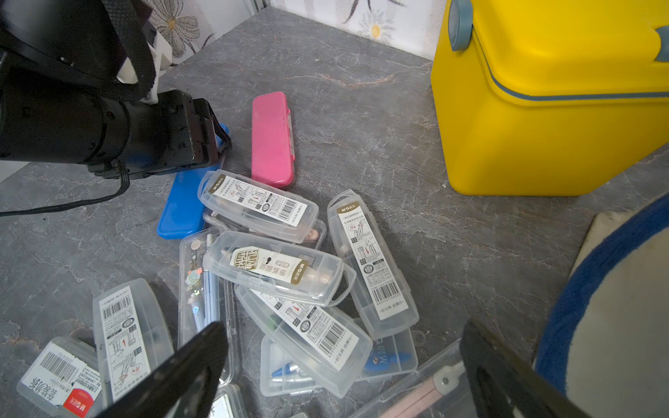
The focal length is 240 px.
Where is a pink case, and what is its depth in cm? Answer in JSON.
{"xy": [273, 154], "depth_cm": 30.6}
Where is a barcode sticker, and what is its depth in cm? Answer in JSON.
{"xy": [333, 340], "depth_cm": 16.9}
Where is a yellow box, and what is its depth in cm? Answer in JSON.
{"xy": [551, 96], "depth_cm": 15.1}
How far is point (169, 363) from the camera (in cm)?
7.4
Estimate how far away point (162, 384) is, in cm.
6.7
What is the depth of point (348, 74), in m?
0.41
